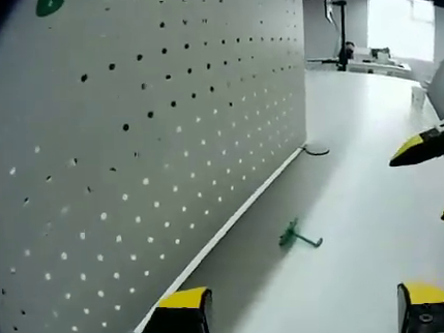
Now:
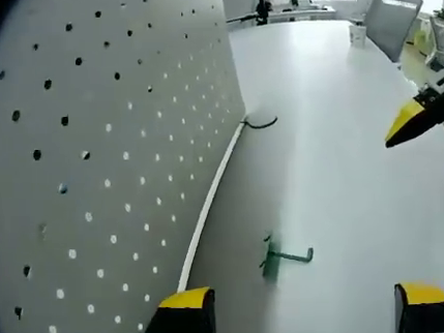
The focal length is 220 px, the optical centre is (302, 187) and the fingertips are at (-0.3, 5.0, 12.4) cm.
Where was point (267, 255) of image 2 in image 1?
[288, 232]
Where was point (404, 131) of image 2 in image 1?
[405, 157]
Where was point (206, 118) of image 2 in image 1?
[267, 138]
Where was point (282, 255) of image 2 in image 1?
[298, 236]
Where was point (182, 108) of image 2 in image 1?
[256, 121]
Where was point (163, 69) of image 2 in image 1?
[245, 88]
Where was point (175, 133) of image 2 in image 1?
[240, 141]
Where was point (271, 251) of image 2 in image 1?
[291, 231]
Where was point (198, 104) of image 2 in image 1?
[268, 122]
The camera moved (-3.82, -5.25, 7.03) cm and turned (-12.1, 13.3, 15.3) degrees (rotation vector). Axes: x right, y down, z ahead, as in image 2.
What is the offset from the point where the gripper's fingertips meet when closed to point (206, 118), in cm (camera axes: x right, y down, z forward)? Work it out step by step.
In image 1: (267, 138)
Lens distortion: too large to triangulate
Estimated depth ≈ 23.0 cm
Right of the camera ≈ -11.3 cm
Down from the camera ≈ -8.1 cm
From the fingertips = (right, down, depth) - fingertips = (-11.3, -8.1, 23.0) - (-0.3, 5.0, 12.4) = (-11.0, -13.1, 10.6) cm
Between the fingers? no
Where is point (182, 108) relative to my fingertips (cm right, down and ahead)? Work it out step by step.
In image 1: (256, 121)
Lens distortion: too large to triangulate
Estimated depth ≈ 18.1 cm
Right of the camera ≈ -11.7 cm
Down from the camera ≈ -7.8 cm
From the fingertips = (right, down, depth) - fingertips = (-11.7, -7.8, 18.1) - (-0.3, 5.0, 12.4) = (-11.4, -12.8, 5.7) cm
Between the fingers? no
